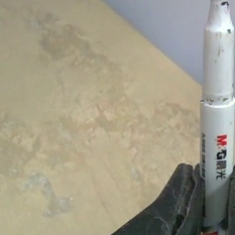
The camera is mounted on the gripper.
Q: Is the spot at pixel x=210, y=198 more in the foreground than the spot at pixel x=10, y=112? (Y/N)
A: Y
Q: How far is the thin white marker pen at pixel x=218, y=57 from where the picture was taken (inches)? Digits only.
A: 4.2
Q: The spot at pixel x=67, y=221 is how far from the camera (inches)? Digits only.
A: 19.5
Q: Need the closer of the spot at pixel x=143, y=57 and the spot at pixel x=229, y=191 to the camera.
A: spot at pixel x=229, y=191
